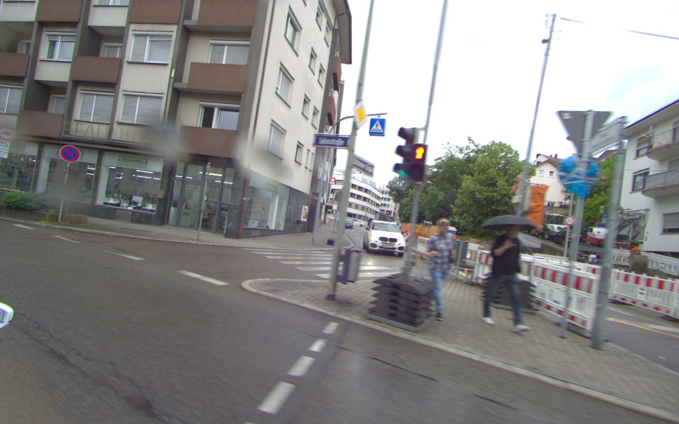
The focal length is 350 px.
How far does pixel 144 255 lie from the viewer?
29.6 ft

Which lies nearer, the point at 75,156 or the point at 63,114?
the point at 75,156

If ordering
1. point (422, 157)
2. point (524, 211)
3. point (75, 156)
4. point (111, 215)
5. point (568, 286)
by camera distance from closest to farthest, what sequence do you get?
1. point (422, 157)
2. point (568, 286)
3. point (524, 211)
4. point (75, 156)
5. point (111, 215)

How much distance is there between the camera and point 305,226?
83.2ft

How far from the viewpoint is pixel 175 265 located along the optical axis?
8251mm

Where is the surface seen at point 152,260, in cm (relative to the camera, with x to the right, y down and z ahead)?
(-451, 90, 834)

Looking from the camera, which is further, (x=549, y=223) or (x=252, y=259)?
(x=549, y=223)

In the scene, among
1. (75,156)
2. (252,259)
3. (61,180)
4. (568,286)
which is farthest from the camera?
(61,180)

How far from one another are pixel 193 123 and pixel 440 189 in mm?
39705

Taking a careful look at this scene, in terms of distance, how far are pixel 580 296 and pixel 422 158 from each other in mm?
4185

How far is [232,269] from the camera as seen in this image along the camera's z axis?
28.2 feet

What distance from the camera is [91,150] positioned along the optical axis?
1799cm

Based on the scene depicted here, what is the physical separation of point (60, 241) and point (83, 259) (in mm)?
2985

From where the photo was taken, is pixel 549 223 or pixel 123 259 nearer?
pixel 123 259

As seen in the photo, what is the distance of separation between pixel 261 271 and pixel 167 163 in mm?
10973

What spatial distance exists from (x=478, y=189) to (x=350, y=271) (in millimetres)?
28740

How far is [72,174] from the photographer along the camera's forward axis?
79.8 feet

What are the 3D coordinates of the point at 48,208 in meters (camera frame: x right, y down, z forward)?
(-11.19, -0.48, 13.34)

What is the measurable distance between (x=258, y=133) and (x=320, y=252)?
6.35 meters

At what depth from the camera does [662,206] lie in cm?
2493

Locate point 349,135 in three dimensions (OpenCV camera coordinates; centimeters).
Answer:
(15, -154, 652)

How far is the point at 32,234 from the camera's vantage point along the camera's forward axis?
401 inches

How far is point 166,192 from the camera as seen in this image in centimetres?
1687
